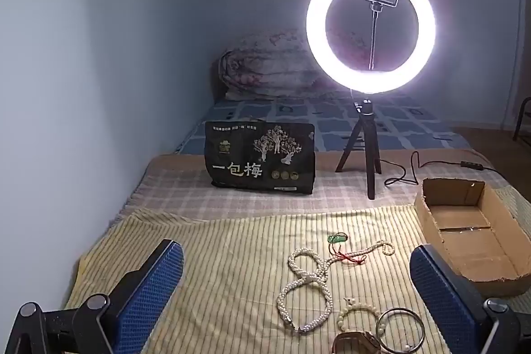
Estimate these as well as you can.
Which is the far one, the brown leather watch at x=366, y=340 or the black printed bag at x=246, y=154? the black printed bag
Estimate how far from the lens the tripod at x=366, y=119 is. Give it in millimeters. around 553 millimeters
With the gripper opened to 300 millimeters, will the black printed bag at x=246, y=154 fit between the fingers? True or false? true
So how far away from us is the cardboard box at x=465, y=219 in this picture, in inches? around 18.4 inches
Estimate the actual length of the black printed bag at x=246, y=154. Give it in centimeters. around 23.5 centimeters
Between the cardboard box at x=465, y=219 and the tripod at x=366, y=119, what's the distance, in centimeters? around 28.7 centimeters
